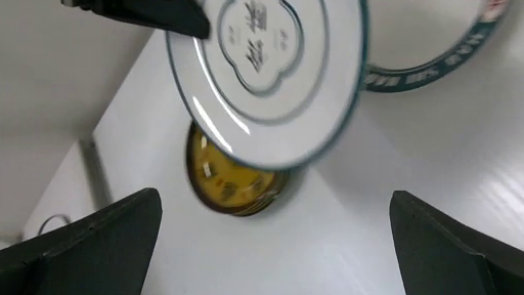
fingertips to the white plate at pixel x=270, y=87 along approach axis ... 4.5 inches
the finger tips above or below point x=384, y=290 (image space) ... Above
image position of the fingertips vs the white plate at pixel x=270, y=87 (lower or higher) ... Lower
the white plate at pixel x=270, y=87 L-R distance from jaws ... Left: 0.3 inches
